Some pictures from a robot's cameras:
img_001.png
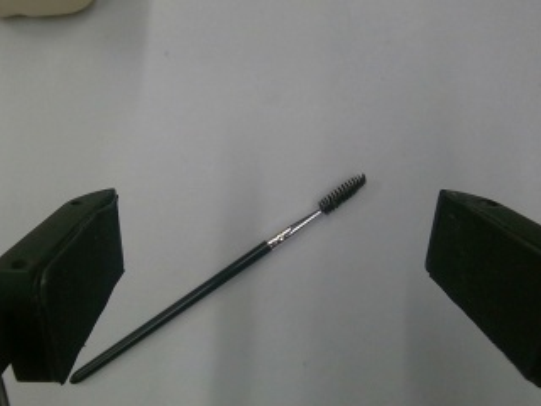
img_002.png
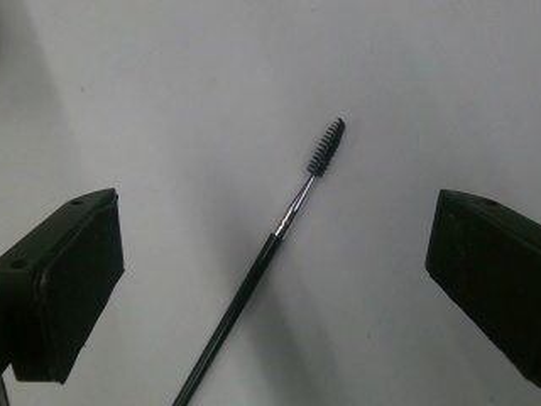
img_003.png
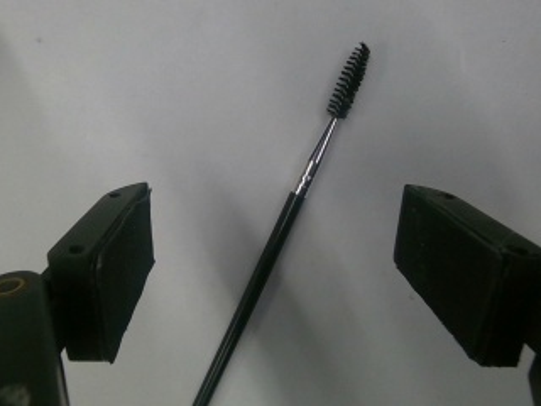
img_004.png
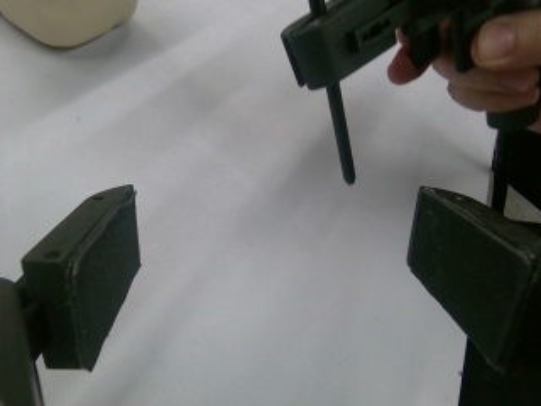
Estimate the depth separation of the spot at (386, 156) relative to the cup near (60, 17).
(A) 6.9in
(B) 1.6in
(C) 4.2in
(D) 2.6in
(C)
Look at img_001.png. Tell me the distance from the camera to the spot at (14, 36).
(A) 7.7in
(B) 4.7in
(A)
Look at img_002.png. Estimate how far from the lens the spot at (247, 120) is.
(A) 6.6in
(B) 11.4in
(A)
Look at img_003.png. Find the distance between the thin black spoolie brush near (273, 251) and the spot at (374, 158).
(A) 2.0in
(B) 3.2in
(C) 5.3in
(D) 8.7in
(A)
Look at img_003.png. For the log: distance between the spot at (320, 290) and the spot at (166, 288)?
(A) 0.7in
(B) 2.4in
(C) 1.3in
(B)
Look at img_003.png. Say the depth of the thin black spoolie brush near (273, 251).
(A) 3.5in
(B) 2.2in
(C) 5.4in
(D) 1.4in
(C)
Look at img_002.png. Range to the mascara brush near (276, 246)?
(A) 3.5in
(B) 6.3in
(B)
